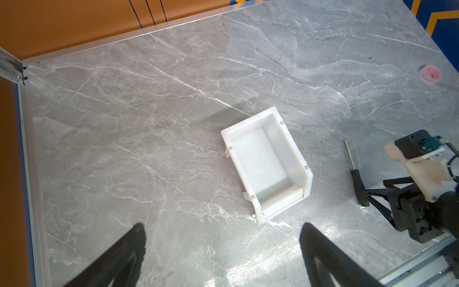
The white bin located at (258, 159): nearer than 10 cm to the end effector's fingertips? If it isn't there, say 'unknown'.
No.
